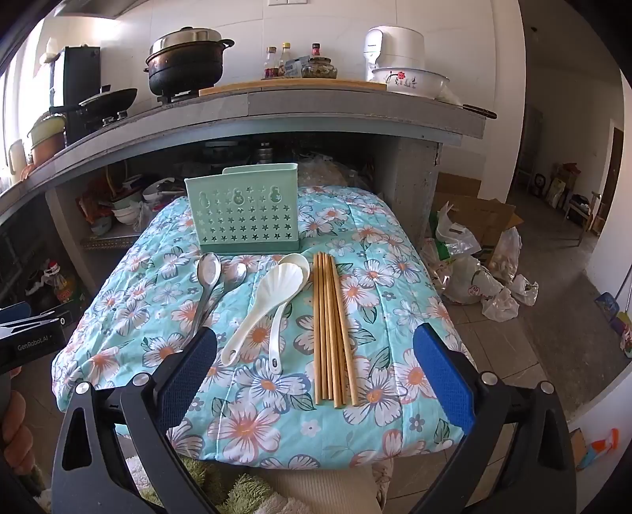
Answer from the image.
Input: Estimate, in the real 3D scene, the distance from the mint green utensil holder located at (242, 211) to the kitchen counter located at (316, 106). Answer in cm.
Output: Taking depth into account, the mint green utensil holder located at (242, 211) and the kitchen counter located at (316, 106) are 30.5 cm apart.
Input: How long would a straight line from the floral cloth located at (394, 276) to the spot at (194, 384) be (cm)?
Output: The vector from the floral cloth located at (394, 276) to the spot at (194, 384) has a length of 31.9 cm.
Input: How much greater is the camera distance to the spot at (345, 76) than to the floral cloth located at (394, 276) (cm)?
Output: The depth gap between the floral cloth located at (394, 276) and the farther spot at (345, 76) is 48.4 cm.
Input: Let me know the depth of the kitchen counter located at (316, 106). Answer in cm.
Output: The photo places the kitchen counter located at (316, 106) at a depth of 46.4 cm.
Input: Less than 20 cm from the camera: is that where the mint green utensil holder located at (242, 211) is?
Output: no
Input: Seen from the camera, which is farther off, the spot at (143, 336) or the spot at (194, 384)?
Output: Of the spot at (143, 336) and the spot at (194, 384), the one farther from the camera is the spot at (143, 336).
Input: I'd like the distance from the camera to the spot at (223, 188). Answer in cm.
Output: The depth at the spot at (223, 188) is 35.1 cm.
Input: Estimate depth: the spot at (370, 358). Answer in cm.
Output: In this image, the depth of the spot at (370, 358) is roughly 24.9 cm.
